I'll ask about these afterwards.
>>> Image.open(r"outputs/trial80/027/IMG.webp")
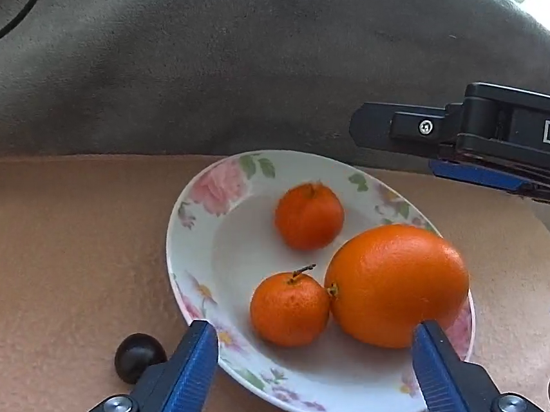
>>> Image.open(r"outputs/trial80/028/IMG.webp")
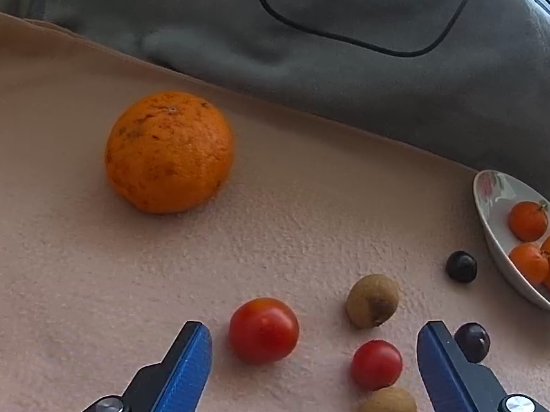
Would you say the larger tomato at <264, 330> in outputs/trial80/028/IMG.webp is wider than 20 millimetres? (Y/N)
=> Y
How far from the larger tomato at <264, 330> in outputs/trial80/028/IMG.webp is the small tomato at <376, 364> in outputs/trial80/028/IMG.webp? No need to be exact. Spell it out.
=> fifty-eight millimetres
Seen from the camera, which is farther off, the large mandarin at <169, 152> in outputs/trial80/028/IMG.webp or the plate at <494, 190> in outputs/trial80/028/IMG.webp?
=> the plate
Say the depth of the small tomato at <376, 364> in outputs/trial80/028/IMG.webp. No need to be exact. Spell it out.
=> one hundred seventy-eight millimetres
